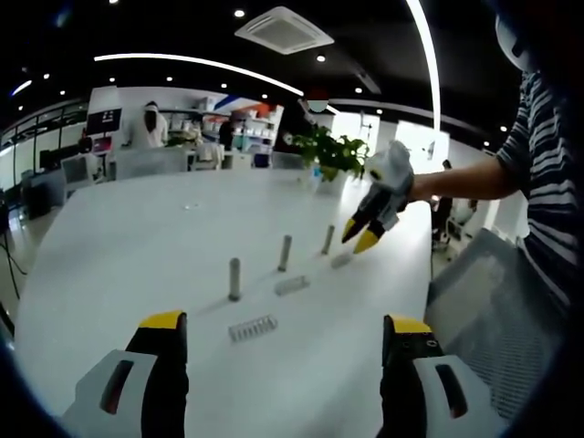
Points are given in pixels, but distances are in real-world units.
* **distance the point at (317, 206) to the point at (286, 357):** 57 cm
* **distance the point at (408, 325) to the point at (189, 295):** 24 cm
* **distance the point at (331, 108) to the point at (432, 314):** 626 cm
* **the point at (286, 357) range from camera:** 16 cm
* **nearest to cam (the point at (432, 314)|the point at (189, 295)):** the point at (189, 295)
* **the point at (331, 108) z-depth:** 510 cm
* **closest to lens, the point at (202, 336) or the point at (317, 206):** the point at (202, 336)
